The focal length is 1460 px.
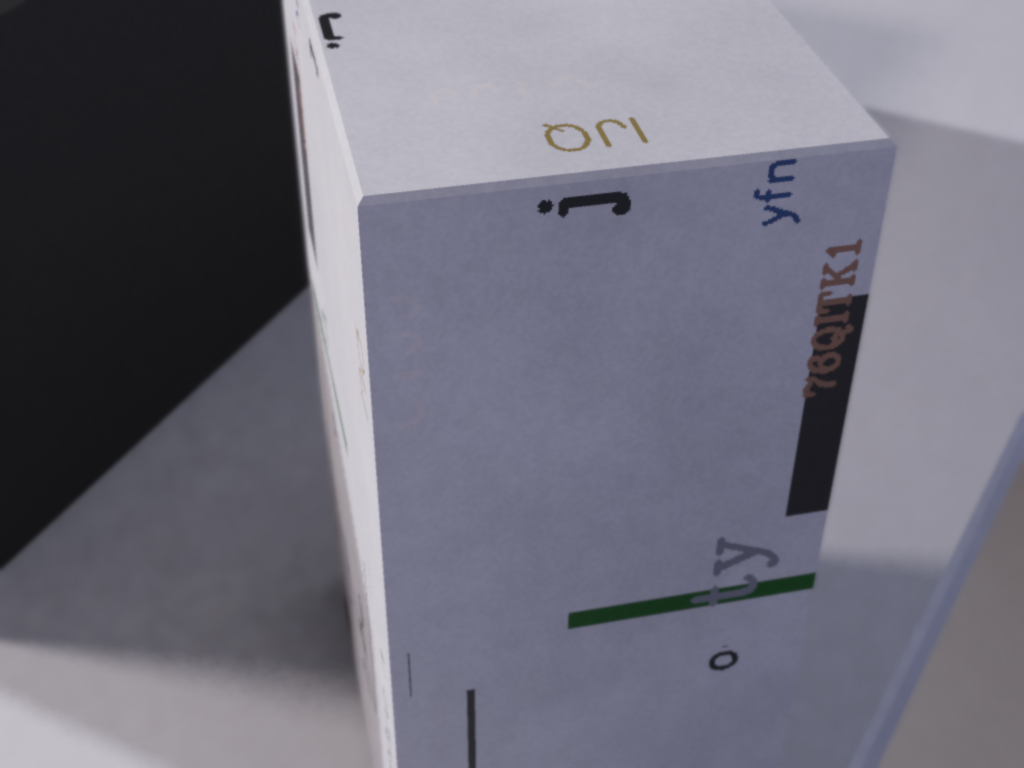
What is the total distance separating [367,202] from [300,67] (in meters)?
0.073

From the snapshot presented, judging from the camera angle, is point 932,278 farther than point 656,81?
Yes

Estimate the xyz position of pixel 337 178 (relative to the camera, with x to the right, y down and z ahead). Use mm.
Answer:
(-22, -26, 182)

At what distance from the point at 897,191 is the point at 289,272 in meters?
0.196

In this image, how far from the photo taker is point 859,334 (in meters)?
0.188

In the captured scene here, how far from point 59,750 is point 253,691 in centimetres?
4.0

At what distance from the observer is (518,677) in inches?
8.45

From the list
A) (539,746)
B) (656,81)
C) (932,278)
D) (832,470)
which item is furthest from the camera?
(932,278)

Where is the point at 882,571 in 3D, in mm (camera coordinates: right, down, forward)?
(85, 43, 336)

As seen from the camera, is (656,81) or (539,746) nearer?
(656,81)

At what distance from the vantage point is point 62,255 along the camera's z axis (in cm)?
32.1

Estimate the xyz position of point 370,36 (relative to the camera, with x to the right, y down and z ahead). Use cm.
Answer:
(-1.9, -4.5, 19.2)

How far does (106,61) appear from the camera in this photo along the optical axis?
1.037 ft

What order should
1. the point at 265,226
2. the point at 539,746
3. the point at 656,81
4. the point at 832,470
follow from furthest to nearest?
the point at 265,226 → the point at 539,746 → the point at 832,470 → the point at 656,81

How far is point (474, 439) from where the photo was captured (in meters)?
0.184

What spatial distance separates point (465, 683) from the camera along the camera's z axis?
0.213m

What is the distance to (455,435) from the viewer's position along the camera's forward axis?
18.3 centimetres

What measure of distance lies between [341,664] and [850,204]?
17.8 centimetres

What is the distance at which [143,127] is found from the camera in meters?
0.334

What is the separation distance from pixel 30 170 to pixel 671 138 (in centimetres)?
18.0

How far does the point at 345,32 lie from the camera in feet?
0.631

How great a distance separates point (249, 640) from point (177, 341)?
0.292ft
